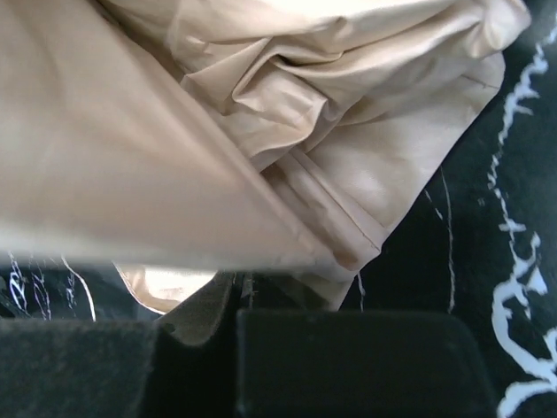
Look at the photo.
How far away does the point at (313, 247) sit from the point where this was shot (millimetres)? Format: JSON
Answer: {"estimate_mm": 122}
Compare the depth of the point at (272, 172) and the point at (133, 309). Which is farther? Format: JSON
Answer: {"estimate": "point at (133, 309)"}
How much distance separates the camera from the point at (327, 208) (millimetres)? Format: JSON
Answer: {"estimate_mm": 124}
